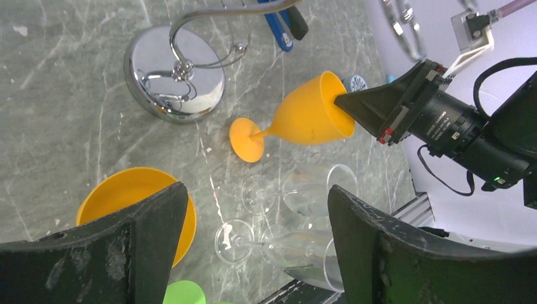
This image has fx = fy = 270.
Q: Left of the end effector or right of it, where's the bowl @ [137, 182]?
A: left
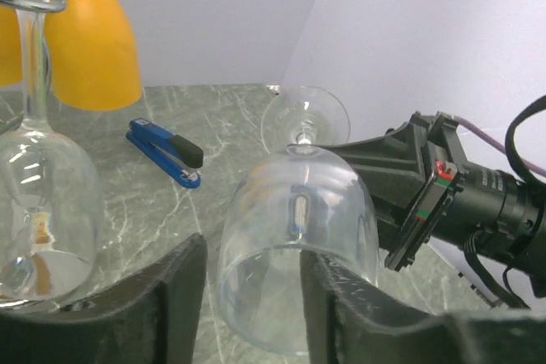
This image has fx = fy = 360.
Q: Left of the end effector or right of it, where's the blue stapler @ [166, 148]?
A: left
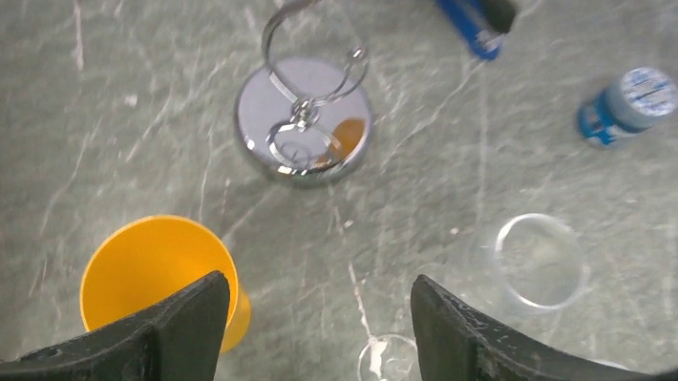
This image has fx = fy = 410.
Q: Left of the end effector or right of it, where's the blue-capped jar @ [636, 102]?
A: right
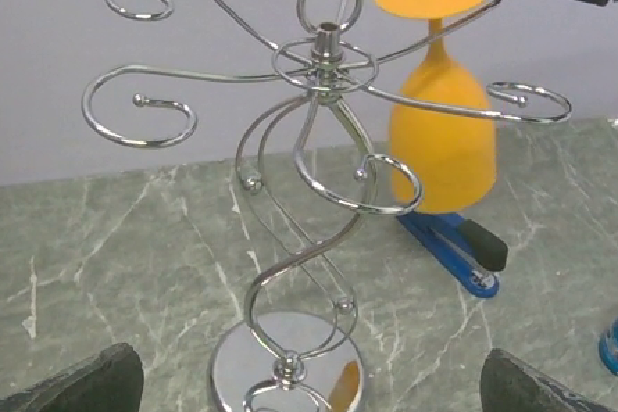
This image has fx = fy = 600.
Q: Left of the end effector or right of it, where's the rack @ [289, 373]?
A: left
